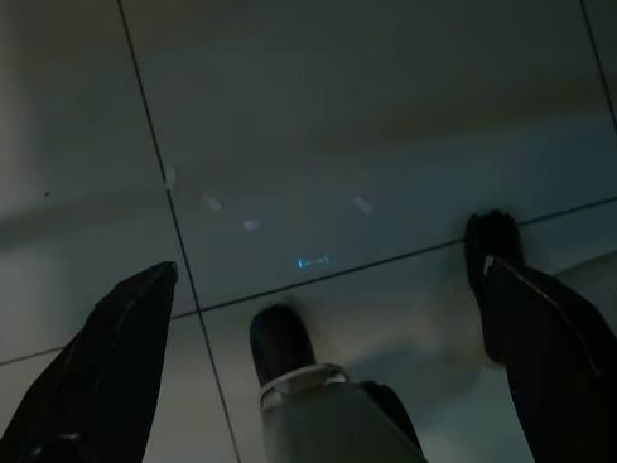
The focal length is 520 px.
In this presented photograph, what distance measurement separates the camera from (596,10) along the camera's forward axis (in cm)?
68.2

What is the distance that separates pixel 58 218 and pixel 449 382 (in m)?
0.526

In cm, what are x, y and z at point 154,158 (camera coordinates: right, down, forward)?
(-19.1, -9.1, 62.2)

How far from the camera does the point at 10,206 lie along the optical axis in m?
0.608

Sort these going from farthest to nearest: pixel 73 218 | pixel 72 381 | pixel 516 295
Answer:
pixel 73 218 > pixel 516 295 > pixel 72 381

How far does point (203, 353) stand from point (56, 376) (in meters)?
0.572

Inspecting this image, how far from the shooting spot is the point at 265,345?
61.2cm

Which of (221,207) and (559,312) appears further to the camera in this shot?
(221,207)

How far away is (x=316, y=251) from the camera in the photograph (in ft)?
2.088

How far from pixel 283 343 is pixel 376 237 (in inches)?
6.83

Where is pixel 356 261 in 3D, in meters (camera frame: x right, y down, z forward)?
(0.059, 0.037, 0.641)

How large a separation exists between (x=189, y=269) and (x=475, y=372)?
37.9cm

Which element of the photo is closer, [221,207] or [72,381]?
[72,381]

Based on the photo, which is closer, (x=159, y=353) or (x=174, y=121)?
(x=159, y=353)

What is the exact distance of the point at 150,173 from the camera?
0.621 m

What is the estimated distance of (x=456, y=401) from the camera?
65.3 cm

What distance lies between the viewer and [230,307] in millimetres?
628

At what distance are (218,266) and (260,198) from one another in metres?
0.098

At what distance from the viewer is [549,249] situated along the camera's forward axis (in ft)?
2.184

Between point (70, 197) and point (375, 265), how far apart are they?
386 millimetres

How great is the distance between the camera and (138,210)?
619 mm

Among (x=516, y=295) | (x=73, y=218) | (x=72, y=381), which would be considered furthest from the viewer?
(x=73, y=218)

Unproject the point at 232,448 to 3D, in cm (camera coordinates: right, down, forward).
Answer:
(-9.2, 26.3, 62.7)
